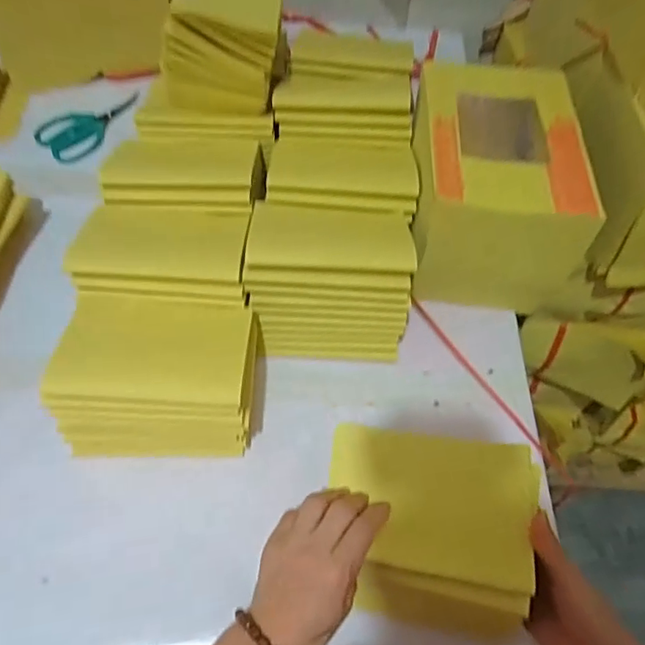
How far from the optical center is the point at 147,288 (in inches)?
19.73

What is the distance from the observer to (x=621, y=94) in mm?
556

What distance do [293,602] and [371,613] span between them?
0.339 ft

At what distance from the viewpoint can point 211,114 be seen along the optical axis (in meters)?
0.616

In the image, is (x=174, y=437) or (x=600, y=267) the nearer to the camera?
(x=174, y=437)

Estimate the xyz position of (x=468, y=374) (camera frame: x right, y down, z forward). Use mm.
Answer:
(157, 55, 568)

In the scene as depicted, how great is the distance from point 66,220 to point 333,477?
46.5 cm

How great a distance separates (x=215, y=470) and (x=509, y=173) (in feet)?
1.328

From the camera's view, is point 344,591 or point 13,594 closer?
point 344,591

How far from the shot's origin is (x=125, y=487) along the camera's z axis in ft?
1.613

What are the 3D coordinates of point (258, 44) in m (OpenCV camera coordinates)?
(-0.070, -0.304, 0.578)

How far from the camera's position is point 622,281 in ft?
2.001

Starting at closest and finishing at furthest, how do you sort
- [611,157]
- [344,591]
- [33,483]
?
[344,591] < [33,483] < [611,157]

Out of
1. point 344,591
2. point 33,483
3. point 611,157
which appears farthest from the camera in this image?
point 611,157

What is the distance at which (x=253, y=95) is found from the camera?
2.010ft

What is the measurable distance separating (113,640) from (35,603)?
0.071 m

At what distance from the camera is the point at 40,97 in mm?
763

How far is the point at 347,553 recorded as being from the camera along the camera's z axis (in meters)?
0.366

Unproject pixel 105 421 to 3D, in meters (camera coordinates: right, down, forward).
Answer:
(-0.185, 0.084, 0.451)

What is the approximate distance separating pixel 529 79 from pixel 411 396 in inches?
14.34

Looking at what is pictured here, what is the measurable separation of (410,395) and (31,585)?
38.4 centimetres

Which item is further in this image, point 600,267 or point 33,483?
point 600,267

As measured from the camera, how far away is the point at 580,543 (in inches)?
54.88
